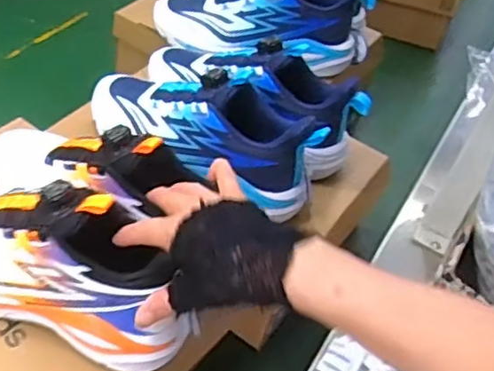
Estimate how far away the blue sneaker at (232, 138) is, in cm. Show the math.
Edge pixels: (98, 80), (309, 183)
Actual size parallel to the image plane ≈ 24.1 cm
Size in pixels = √((309 − 98)² + (183 − 80)²) = 235 px
Focal length ≈ 620 px
Depth = focal length × actual size ÷ size in pixels = 620 × 24.1 ÷ 235 = 63.6 cm
